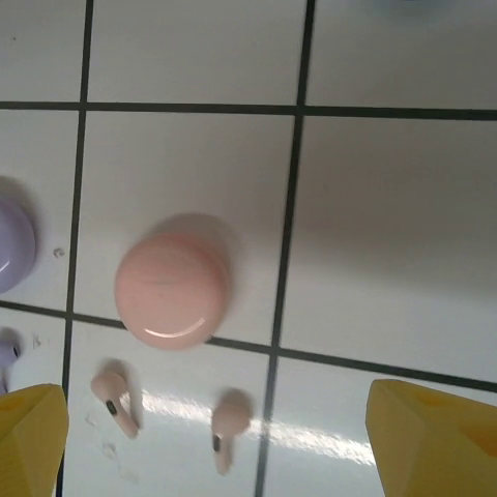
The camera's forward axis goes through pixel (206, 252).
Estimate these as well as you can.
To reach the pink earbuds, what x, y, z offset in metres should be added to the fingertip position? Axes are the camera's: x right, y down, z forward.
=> -0.043, 0.032, 0.094
